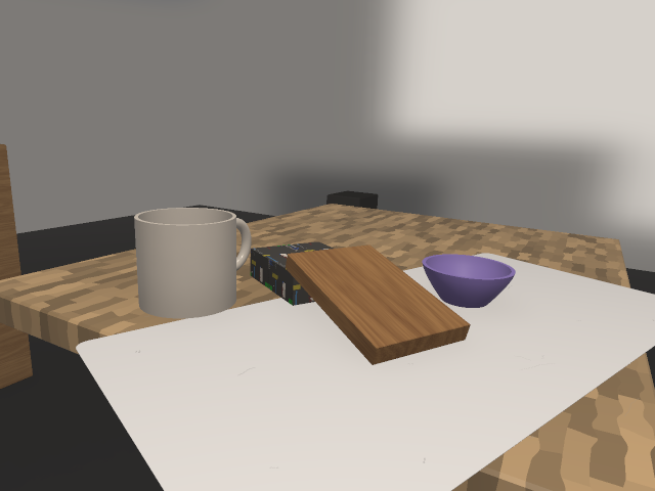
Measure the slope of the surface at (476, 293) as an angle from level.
59°

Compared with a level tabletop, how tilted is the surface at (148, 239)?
90°

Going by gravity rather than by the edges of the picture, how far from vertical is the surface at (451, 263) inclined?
25°

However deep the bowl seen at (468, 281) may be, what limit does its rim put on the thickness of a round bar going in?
80 millimetres

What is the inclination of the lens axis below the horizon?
14°

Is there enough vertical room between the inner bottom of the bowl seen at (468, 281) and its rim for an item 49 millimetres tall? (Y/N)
N

